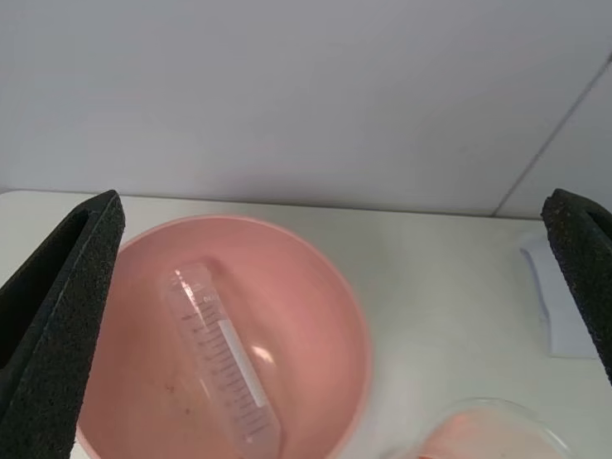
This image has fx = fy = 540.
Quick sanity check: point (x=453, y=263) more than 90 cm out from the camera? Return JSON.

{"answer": false}

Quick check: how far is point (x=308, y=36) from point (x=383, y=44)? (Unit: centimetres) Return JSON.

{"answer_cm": 4.1}

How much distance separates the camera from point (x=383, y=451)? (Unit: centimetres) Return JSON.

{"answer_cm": 31.6}

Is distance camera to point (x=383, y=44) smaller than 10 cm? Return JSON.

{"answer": false}

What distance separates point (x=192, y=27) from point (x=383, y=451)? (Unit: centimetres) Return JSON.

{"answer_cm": 26.0}

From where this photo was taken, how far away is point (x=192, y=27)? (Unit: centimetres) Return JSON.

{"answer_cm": 27.1}

